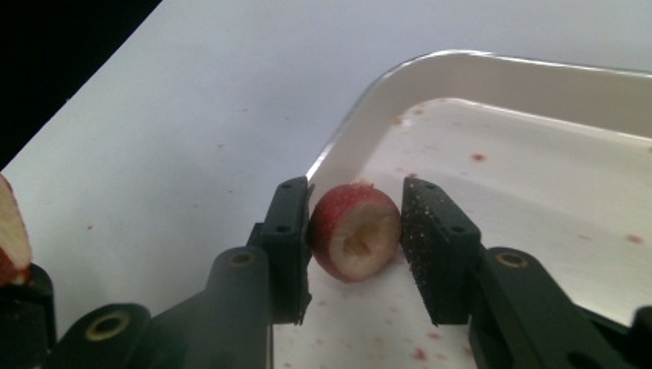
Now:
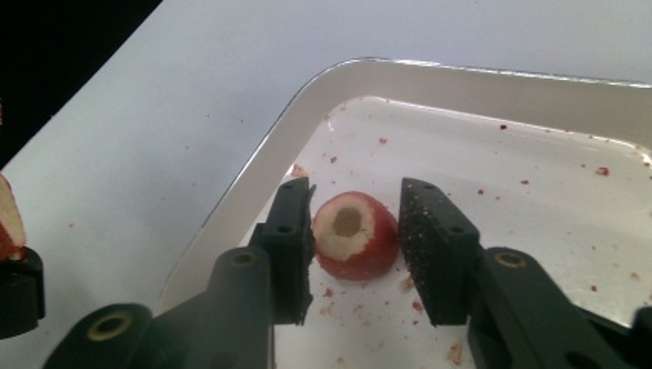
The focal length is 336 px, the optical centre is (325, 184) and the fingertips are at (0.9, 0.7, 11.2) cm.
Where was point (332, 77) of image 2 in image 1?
[409, 73]
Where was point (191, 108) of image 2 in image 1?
[224, 99]
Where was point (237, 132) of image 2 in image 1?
[282, 131]
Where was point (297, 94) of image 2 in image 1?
[368, 91]
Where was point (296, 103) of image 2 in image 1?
[365, 104]
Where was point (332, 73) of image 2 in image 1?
[410, 68]
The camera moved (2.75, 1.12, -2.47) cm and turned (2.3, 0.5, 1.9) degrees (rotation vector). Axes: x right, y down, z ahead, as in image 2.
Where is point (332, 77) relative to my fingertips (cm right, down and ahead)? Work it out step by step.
In image 1: (409, 73)
Lens distortion: small
Without the rotation = (409, 73) rotated by (-2.3, -0.5, -1.9) degrees = (401, 85)
Disparity in x = 401 - 332 = 69 px
Pixels from centre = 401 - 325 = 76 px
Depth = (focal length * move right - pixels from centre * move ahead) / disparity = (336 * 2.75 - 76 * (-2.47)) / 69 = (924 - (-187.72)) / 69 = 1111.72 / 69 = 16.1 cm
Right of the camera = (x - centre x) * depth / focal length = (332 - 325) * 16.1 / 336 = 0.3 cm
Down from the camera = (y - centre y) * depth / focal length = (77 - 184) * 16.1 / 336 = -5.1 cm
Offset = (right, down, depth) - fingertips = (0.3, -5.1, 16.1) - (0.9, 0.7, 11.2) = (-0.6, -5.8, 4.9) cm
Would closing now pinch that exact spot? no
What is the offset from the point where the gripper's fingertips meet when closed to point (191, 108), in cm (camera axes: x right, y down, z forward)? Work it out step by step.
In image 1: (224, 99)
Lens distortion: small
Without the rotation = (224, 99) rotated by (-2.3, -0.5, -1.9) degrees = (219, 116)
Disparity in x = 219 - 191 = 28 px
Pixels from centre = 219 - 325 = -106 px
Depth = (focal length * move right - pixels from centre * move ahead) / disparity = (336 * 2.75 - (-106) * (-2.47)) / 28 = (924 - 261.82) / 28 = 662.18 / 28 = 23.6 cm
Right of the camera = (x - centre x) * depth / focal length = (191 - 325) * 23.6 / 336 = -9.4 cm
Down from the camera = (y - centre y) * depth / focal length = (108 - 184) * 23.6 / 336 = -5.3 cm
Offset = (right, down, depth) - fingertips = (-9.4, -5.3, 23.6) - (0.9, 0.7, 11.2) = (-10.3, -6.0, 12.4) cm
Would closing now pinch that exact spot? no
